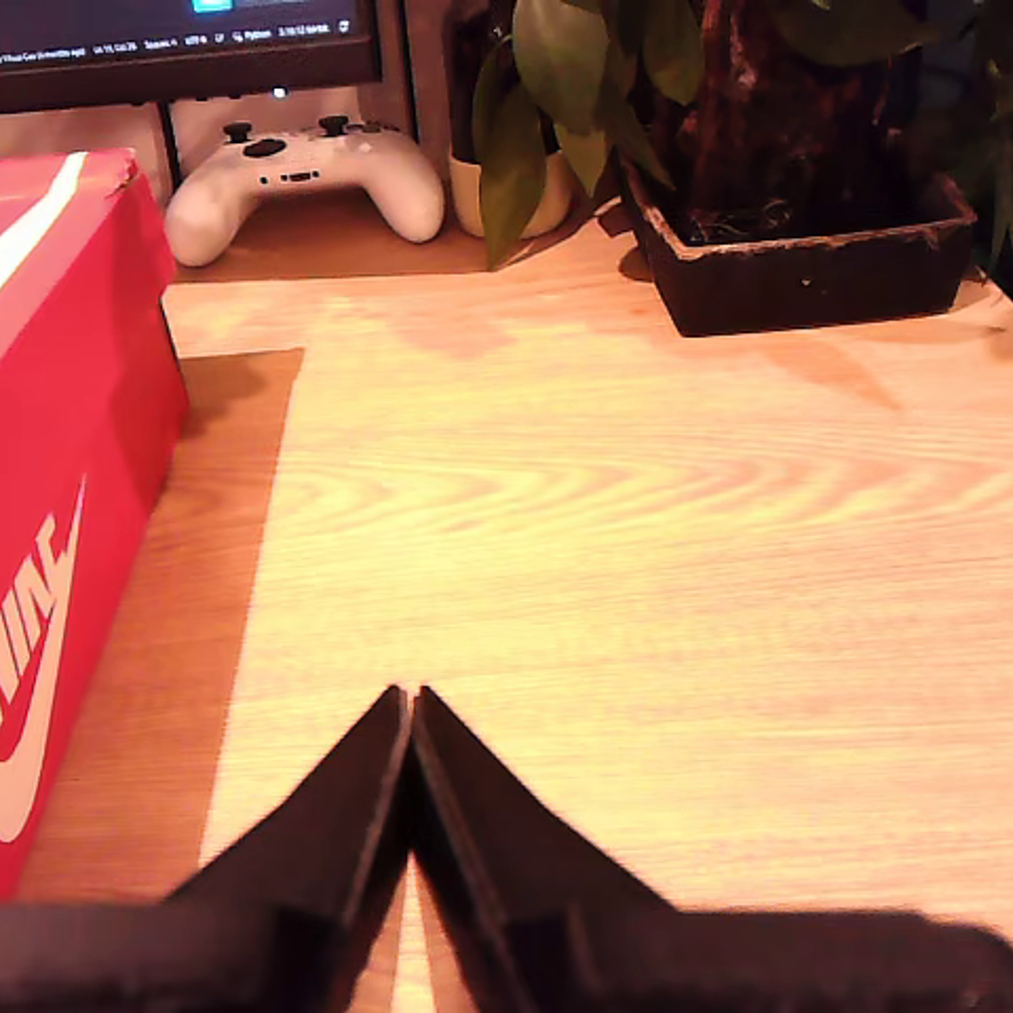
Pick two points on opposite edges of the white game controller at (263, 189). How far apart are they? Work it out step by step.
True size ≈ 14.8 cm
Edge pixels: (171, 199), (434, 171)
Apparent size = sqrt((434 - 171)^2 + (199 - 171)^2) = 264 px
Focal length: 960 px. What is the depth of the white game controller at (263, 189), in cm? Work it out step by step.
Distance from the camera = focal length * true size / apparent size = 960 * 14.8 / 264 = 53.8 cm
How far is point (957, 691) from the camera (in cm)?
26.2
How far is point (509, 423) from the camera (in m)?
0.39
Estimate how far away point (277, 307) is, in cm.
50.1
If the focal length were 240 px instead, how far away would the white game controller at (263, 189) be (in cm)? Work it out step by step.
Distance from the camera = focal length * true size / apparent size = 240 * 14.8 / 264 = 13.5 cm
